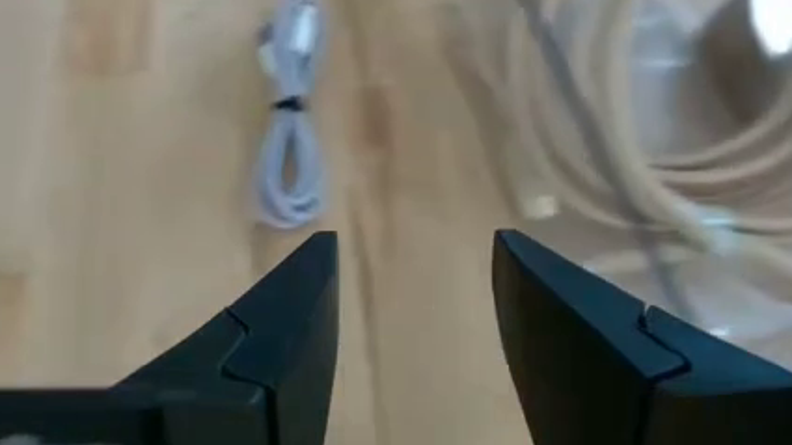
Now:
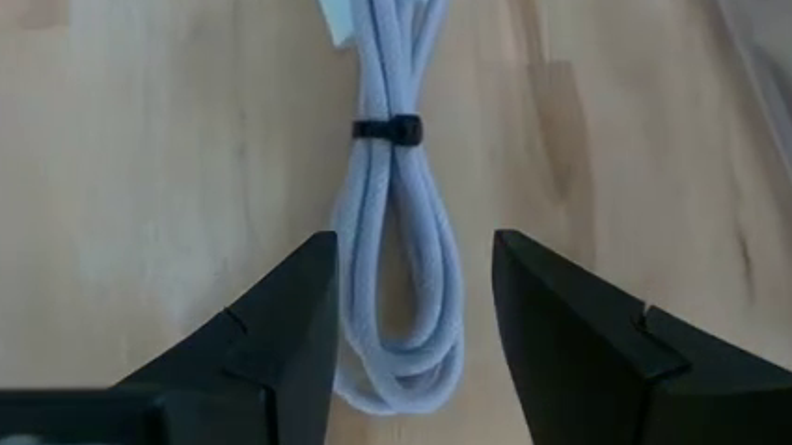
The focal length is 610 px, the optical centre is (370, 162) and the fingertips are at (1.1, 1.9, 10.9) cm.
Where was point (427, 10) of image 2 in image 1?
[307, 59]
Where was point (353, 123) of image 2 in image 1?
[270, 105]
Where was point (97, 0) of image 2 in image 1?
[161, 60]
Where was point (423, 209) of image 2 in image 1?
[304, 142]
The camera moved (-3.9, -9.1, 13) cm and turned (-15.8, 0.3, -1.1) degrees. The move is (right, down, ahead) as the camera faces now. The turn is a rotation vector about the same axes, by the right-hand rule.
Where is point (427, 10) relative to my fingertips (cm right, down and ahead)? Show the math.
Same point in image 1: (307, 59)
Lens distortion: small
With the camera's turn undone = (307, 59) rotated by (15.8, -0.3, 1.1) degrees = (302, -129)
Shift in y = -129 - 10 = -139 px
Pixels from centre = -129 - 162 = -291 px
Depth = (focal length · move down - pixels from centre · move ahead) / shift = (610 · (-9.1) - (-291) · 13) / (-139) = (-5551 - (-3783)) / (-139) = -1768 / (-139) = 12.7 cm
Right of the camera = (x - centre x) · depth / focal length = (427 - 370) · 12.7 / 610 = 1.2 cm
Down from the camera = (y - centre y) · depth / focal length = (10 - 162) · 12.7 / 610 = -3.2 cm
From the fingertips = (right, down, depth) - fingertips = (1.2, -3.2, 12.7) - (1.1, 1.9, 10.9) = (0.1, -5.1, 1.8) cm
Between the fingers? no
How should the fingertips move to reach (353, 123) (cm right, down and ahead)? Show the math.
Same point in image 1: (270, 105)
Lens distortion: small
With the camera's turn undone = (270, 105) rotated by (15.8, -0.3, 1.1) degrees = (263, -76)
Shift in y = -76 - 123 = -199 px
Pixels from centre = -76 - 162 = -238 px
Depth = (focal length · move down - pixels from centre · move ahead) / shift = (610 · (-9.1) - (-238) · 13) / (-199) = (-5551 - (-3094)) / (-199) = -2457 / (-199) = 12.3 cm
Right of the camera = (x - centre x) · depth / focal length = (353 - 370) · 12.3 / 610 = -0.3 cm
Down from the camera = (y - centre y) · depth / focal length = (123 - 162) · 12.3 / 610 = -0.8 cm
From the fingertips = (right, down, depth) - fingertips = (-0.3, -0.8, 12.3) - (1.1, 1.9, 10.9) = (-1.4, -2.7, 1.4) cm
Between the fingers? no
